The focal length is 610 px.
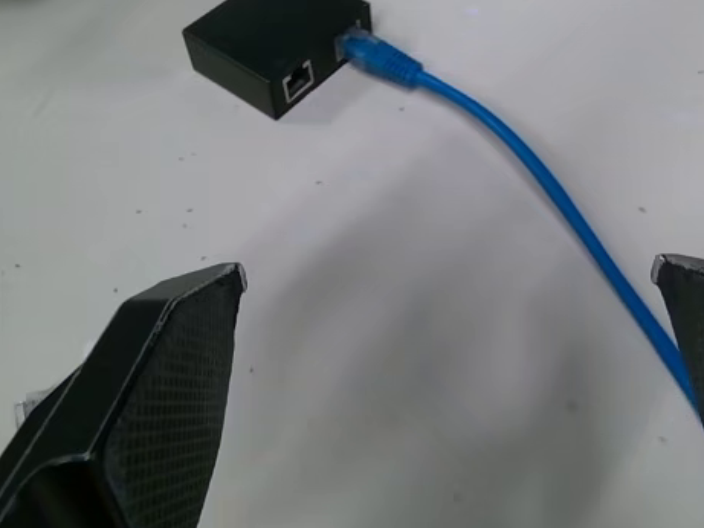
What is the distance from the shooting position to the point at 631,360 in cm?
15.3

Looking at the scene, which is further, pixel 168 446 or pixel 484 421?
pixel 484 421

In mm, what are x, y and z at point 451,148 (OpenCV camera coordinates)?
(33, -38, 196)

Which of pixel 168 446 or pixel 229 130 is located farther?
pixel 229 130

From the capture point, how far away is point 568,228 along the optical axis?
17.6cm

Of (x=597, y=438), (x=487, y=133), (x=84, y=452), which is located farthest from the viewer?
(x=487, y=133)

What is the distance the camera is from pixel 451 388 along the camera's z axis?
155 mm

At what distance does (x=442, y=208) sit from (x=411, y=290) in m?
0.030

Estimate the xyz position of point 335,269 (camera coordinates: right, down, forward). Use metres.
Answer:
(-0.005, 0.002, 0.177)

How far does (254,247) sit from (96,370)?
0.116 metres

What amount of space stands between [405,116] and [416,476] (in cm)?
11.8

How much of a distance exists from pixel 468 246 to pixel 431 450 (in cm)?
6.1

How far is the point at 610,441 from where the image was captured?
0.470ft

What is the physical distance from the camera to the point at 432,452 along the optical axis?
147 millimetres

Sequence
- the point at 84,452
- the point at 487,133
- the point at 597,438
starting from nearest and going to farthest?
1. the point at 84,452
2. the point at 597,438
3. the point at 487,133

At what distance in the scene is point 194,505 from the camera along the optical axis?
0.256 ft

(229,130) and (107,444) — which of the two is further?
(229,130)

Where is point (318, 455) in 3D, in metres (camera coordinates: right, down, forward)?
(-0.008, 0.046, 0.146)

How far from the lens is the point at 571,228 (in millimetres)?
176

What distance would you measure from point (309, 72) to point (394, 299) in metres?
0.091

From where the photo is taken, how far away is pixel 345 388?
15.6cm

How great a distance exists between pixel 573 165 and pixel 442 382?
3.32 inches

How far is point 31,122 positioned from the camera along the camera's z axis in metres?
0.214
